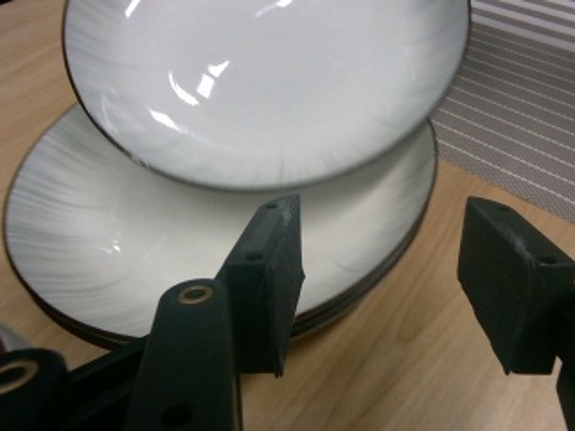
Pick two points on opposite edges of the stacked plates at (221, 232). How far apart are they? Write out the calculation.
True size ≈ 15.5 cm
Edge pixels: (3, 222), (411, 241)
Size in the image = √((411 − 3)² + (241 − 222)²) = 408 px
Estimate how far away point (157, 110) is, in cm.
18.8
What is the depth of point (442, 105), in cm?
24.5
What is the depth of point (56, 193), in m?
0.17
